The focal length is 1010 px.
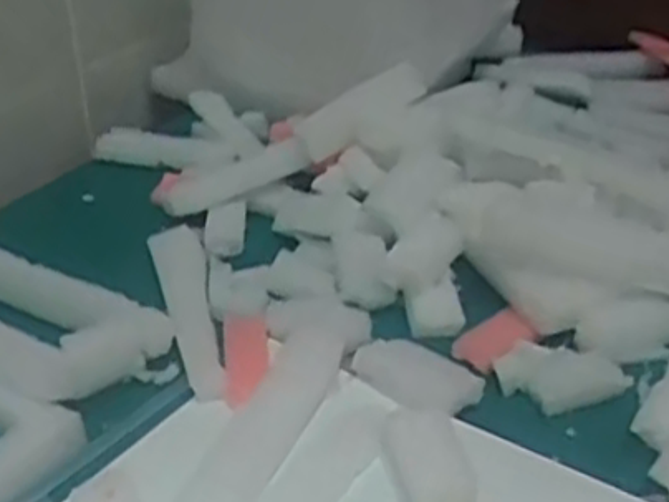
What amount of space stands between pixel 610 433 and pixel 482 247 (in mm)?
159

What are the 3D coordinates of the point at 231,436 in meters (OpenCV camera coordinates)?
(-0.053, 0.095, 0.514)

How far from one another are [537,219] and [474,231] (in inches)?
1.62

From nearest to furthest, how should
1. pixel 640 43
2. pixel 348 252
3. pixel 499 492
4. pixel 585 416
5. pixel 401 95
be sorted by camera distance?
pixel 499 492 < pixel 585 416 < pixel 348 252 < pixel 401 95 < pixel 640 43

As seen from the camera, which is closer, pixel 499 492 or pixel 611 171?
pixel 499 492

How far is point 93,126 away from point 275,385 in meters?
0.418

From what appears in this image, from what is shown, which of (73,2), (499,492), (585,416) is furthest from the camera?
(73,2)

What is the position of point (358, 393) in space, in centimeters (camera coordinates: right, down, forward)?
(1.3, 7.8, 55.5)

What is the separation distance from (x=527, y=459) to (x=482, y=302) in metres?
0.149

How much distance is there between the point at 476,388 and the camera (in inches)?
21.68

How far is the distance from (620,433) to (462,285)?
5.85 inches

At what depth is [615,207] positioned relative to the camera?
615mm

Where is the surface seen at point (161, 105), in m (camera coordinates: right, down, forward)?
(-0.158, -0.133, 0.925)

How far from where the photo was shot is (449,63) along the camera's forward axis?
0.878m

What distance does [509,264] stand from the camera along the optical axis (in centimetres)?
62.3

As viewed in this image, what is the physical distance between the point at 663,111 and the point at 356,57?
0.827 ft

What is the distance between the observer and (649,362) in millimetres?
573

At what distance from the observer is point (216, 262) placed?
68.1 centimetres

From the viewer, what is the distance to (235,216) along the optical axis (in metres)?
0.713

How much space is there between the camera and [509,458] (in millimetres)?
505

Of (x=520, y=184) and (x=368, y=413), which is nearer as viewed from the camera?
(x=368, y=413)

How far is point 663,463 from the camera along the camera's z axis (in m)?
0.498
